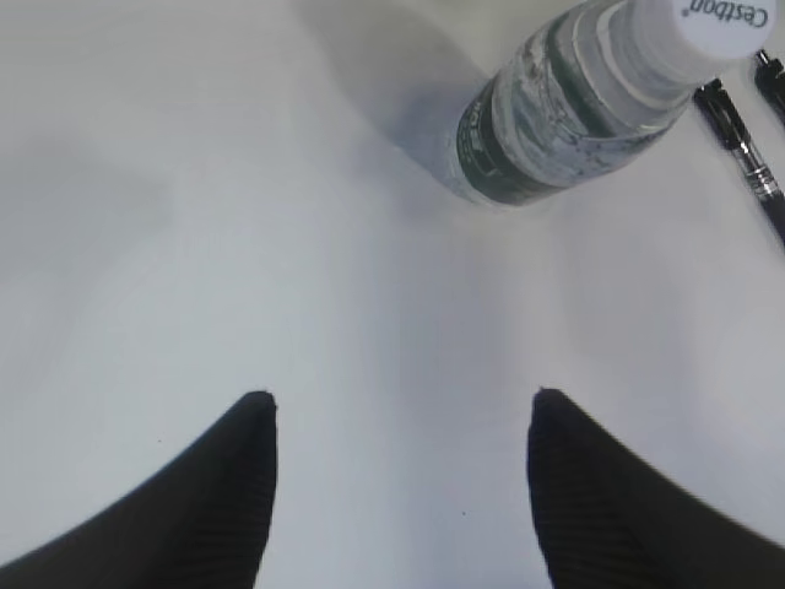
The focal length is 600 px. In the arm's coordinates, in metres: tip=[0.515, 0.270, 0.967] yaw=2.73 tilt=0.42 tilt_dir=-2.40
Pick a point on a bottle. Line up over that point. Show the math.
Bottle: at (601, 82)
Where the gripper would land: (332, 344)
Error right in the picture ≈ 0.069 m
Error up in the picture ≈ 0.090 m
Picture right, in the arm's axes = (cos(yaw), sin(yaw)) = (cos(2.73), sin(2.73)) = (-0.916, 0.400)
Picture up, in the arm's axes = (-sin(yaw), cos(yaw)) = (-0.400, -0.916)
Move = error right × picture right + error up × picture up = 0.069 × (-0.916, 0.400) + 0.090 × (-0.400, -0.916) = (-0.099, -0.055) m
Target = tip + move = (0.515, 0.270) + (-0.099, -0.055) = (0.416, 0.215) m
Length of the move = √((-0.099)² + (-0.055)²) = 0.113 m
Lined up before moving (within 0.02 m)? 0.113 ≥ 0.02, so no
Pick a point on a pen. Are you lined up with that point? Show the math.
Pen: at (713, 98)
Where the gripper would land: (332, 344)
Error right in the picture ≈ 0.209 m
Error up in the picture ≈ 0.134 m
Picture right, in the arm's axes = (cos(yaw), sin(yaw)) = (cos(2.73), sin(2.73)) = (-0.916, 0.400)
Picture up, in the arm's axes = (-sin(yaw), cos(yaw)) = (-0.400, -0.916)
Move = error right × picture right + error up × picture up = 0.209 × (-0.916, 0.400) + 0.134 × (-0.400, -0.916) = (-0.245, -0.039) m
Target = tip + move = (0.515, 0.270) + (-0.245, -0.039) = (0.270, 0.231) m
Length of the move = √((-0.245)² + (-0.039)²) = 0.248 m
Lined up (within 0.02 m)? 0.248 ≥ 0.02, so no
